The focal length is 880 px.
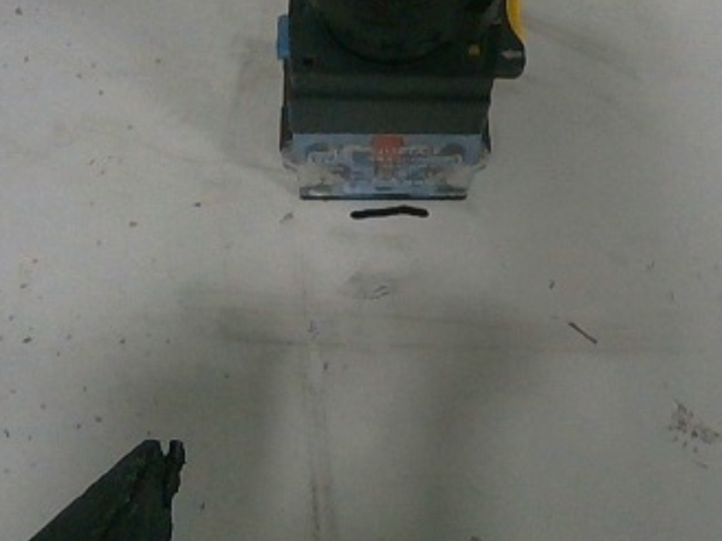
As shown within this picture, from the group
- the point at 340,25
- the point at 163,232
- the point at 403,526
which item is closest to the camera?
the point at 340,25

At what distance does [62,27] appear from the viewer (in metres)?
0.18

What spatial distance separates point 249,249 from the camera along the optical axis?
0.543 ft

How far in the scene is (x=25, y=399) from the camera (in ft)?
0.51

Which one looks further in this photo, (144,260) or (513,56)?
(144,260)

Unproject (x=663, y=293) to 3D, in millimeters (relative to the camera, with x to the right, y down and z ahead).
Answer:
(57, 4, 163)

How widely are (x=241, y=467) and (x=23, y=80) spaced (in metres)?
0.09

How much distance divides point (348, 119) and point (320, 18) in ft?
0.06

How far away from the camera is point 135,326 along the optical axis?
0.524 feet

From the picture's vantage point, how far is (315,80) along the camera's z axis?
0.440ft

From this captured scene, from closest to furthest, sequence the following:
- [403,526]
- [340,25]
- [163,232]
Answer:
[340,25] → [403,526] → [163,232]

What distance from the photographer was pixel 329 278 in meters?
0.16

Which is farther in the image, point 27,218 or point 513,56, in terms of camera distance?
point 27,218

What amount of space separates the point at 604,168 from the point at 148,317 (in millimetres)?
92

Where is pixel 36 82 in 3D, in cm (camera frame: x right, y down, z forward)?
(-6.5, -3.8, 17.9)

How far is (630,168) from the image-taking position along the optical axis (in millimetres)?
173

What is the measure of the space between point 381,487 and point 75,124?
9.2 centimetres

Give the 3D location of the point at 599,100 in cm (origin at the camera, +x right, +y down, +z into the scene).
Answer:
(5.0, -3.6, 17.9)

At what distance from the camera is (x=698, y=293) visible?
163mm

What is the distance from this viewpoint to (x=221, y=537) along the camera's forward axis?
146mm

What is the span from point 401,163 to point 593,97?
0.05 m

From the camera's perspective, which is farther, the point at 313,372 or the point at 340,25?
the point at 313,372

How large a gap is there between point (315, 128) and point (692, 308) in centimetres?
7.8
